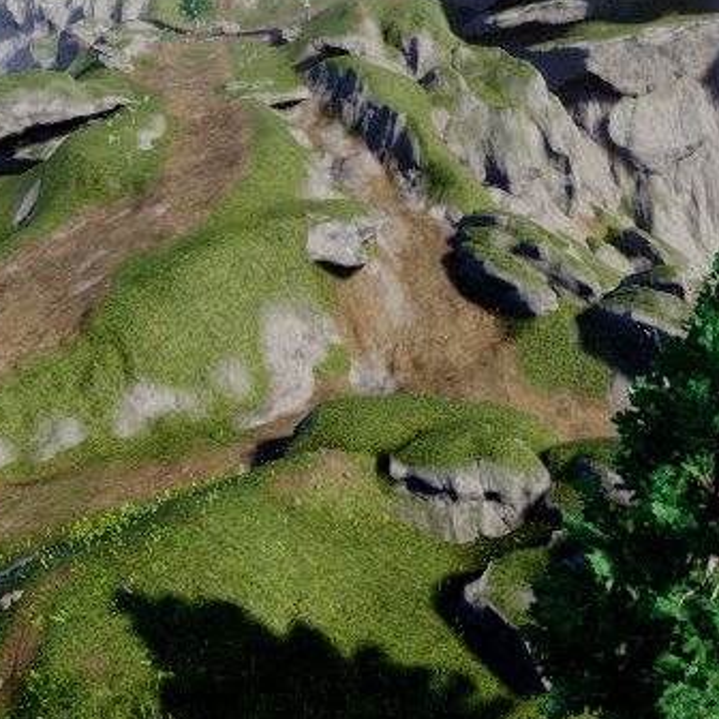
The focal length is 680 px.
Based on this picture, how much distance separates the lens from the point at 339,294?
36132 millimetres

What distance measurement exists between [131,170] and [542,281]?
2712 cm

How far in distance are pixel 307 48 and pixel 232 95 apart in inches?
566

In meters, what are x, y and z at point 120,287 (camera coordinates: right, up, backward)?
(-11.51, 3.59, -32.54)

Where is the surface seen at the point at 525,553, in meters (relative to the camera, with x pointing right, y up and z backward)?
(4.59, -5.20, -20.39)

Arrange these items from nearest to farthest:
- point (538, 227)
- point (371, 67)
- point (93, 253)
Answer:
point (93, 253)
point (538, 227)
point (371, 67)

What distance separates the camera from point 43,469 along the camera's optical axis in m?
28.3

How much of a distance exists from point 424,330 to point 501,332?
4.10 m

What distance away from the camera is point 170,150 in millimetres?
46076

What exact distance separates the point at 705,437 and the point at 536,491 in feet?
45.5

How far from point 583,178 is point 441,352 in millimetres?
31743

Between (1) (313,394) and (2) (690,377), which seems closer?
(2) (690,377)

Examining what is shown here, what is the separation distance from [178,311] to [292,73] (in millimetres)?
36688

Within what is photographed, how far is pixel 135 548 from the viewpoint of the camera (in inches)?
772

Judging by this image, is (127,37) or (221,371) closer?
(221,371)

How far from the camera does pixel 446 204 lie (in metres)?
43.0

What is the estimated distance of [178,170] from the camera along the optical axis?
4319 centimetres

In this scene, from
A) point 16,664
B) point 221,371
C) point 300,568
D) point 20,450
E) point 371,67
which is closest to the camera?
point 16,664

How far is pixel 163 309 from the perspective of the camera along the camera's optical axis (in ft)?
105

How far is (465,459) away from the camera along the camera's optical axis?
23734mm

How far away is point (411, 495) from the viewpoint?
24.0 m

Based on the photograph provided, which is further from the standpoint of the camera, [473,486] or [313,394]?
[313,394]

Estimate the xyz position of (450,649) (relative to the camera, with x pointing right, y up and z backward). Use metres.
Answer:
(2.30, -7.23, -19.14)
